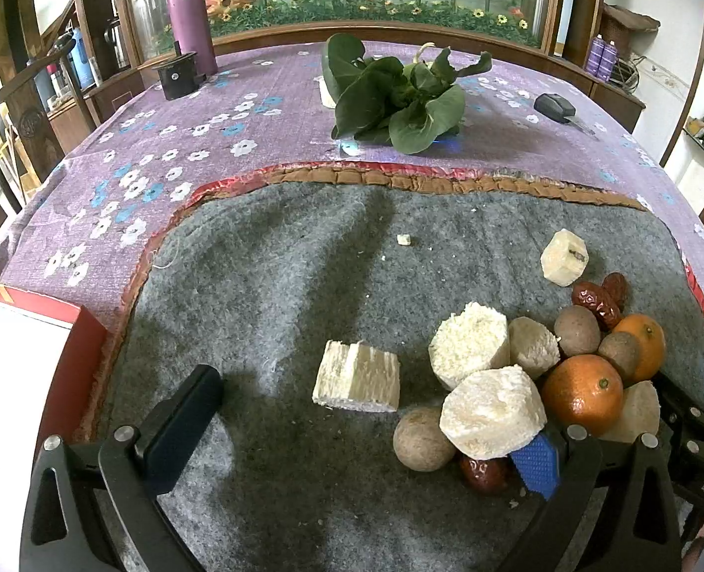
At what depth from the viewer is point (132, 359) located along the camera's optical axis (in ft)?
0.353

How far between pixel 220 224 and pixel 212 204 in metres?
0.022

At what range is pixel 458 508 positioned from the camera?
0.080m

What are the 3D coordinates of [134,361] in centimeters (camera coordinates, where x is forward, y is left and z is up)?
(10.7, 9.6, -3.4)

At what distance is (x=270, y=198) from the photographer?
15.4 centimetres

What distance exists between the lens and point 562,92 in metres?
0.353

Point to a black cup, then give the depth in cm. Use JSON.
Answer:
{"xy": [177, 75], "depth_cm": 30.5}

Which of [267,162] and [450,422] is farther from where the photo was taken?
[267,162]

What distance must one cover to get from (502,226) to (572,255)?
0.046m

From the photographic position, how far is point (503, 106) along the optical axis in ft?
0.929

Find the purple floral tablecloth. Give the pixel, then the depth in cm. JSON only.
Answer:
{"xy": [167, 152], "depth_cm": 22.8}

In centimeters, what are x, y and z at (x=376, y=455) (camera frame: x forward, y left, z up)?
(9.4, -0.9, -5.8)

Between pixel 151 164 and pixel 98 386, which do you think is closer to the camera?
pixel 98 386

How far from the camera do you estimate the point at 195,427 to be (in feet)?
0.269

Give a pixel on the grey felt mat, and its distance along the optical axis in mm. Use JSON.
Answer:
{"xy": [276, 276], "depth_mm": 132}

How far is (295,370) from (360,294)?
0.144ft

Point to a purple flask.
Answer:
(189, 18)

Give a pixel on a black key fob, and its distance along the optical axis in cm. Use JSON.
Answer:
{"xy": [554, 107], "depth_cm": 26.8}

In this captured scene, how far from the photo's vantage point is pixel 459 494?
3.29 inches

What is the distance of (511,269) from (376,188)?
84 millimetres

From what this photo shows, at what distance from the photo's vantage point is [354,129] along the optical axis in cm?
19.6

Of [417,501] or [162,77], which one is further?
[162,77]
